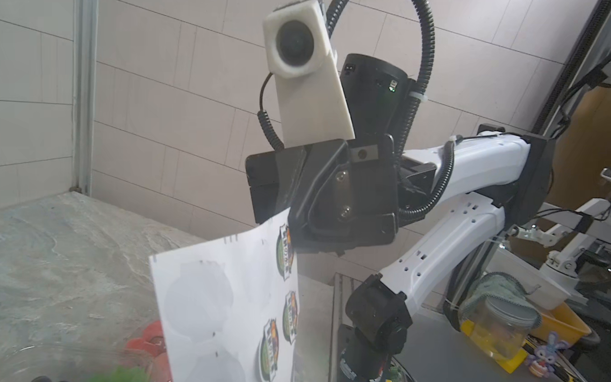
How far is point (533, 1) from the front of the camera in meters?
0.601

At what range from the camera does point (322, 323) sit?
1.796 feet

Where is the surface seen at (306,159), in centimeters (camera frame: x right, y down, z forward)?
(0.0, -1.6, 17.8)

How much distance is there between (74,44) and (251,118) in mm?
407

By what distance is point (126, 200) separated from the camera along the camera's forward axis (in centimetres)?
78.2

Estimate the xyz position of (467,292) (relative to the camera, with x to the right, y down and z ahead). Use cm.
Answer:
(35.1, 21.1, 65.5)

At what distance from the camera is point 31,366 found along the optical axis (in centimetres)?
31.1

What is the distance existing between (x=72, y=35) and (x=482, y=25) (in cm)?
82.9

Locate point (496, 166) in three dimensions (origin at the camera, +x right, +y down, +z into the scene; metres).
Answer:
(0.222, -0.024, 0.371)

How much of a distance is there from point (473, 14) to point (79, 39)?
0.802 m

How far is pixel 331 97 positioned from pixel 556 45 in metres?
0.634

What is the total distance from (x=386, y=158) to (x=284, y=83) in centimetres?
8.1

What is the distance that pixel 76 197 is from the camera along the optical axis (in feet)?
2.299

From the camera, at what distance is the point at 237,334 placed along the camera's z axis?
0.313 feet

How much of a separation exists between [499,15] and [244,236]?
2.305 feet

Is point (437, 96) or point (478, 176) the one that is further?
point (437, 96)

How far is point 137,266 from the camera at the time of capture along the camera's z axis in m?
0.533

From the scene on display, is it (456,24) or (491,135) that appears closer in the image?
(491,135)

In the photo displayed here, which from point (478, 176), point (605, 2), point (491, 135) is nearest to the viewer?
point (478, 176)

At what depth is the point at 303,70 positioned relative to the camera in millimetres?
199

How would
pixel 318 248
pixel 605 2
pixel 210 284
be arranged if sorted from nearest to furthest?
1. pixel 210 284
2. pixel 318 248
3. pixel 605 2

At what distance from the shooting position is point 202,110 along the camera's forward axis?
709mm

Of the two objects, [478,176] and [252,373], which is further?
[478,176]
